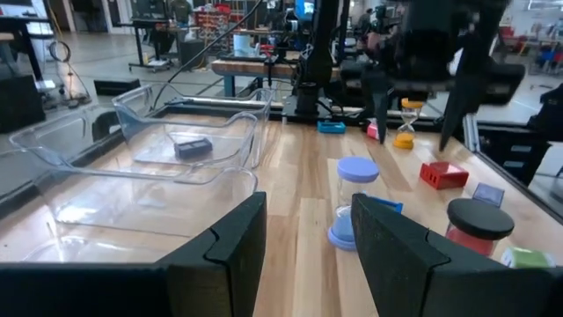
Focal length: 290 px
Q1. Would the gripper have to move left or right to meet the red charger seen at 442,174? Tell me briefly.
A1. Going by the photo, right.

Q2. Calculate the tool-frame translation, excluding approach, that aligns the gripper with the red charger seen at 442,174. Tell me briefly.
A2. Move 24.4 centimetres to the right and 12.1 centimetres down.

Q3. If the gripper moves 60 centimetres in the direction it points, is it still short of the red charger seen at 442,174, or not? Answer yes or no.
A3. No

